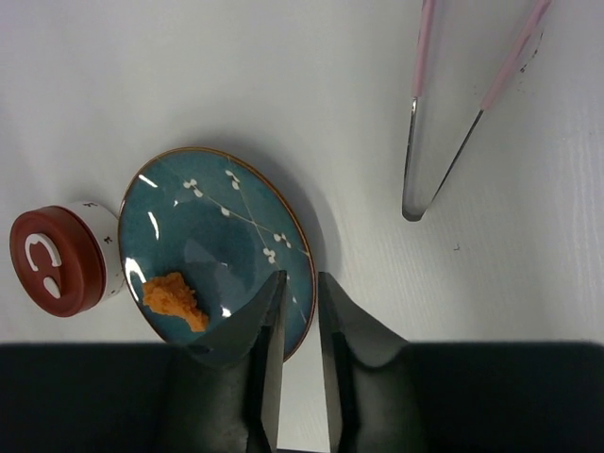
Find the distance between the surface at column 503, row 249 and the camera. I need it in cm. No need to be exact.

about 26 centimeters

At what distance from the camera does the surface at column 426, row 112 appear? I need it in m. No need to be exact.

about 0.25 meters

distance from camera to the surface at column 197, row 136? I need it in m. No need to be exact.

about 0.34 meters

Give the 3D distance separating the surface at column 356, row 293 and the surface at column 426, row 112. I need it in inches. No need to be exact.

about 6 inches

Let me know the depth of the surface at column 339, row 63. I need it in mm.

about 270 millimeters

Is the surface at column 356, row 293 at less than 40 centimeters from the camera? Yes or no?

yes

